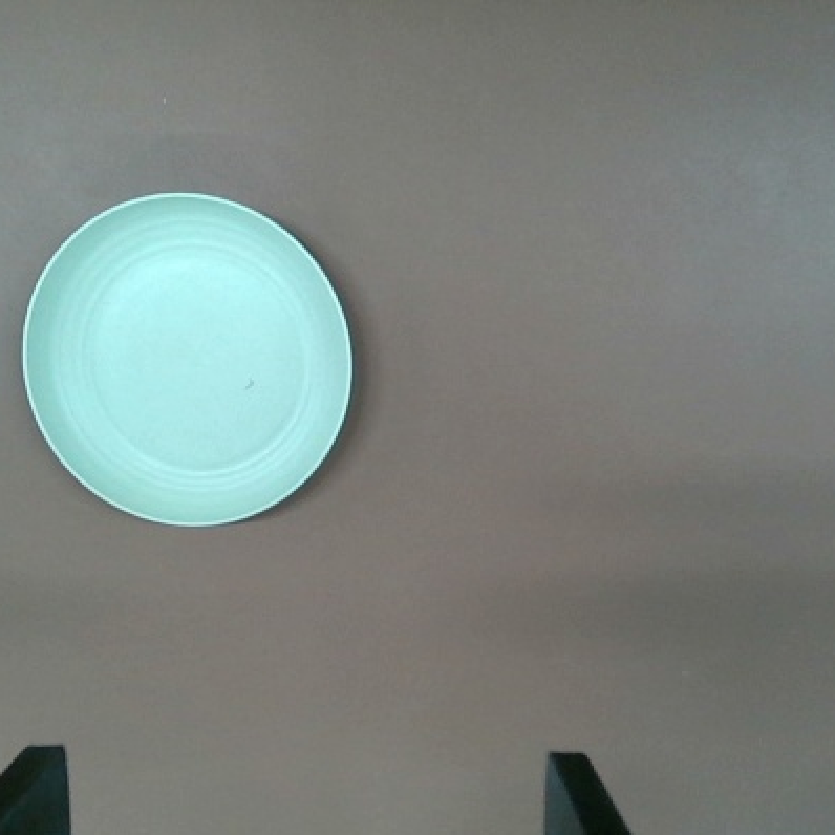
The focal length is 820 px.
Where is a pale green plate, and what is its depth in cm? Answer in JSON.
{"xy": [187, 364], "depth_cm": 57.2}
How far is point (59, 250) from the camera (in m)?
0.539
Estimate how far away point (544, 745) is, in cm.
61.8
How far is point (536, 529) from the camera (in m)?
0.588
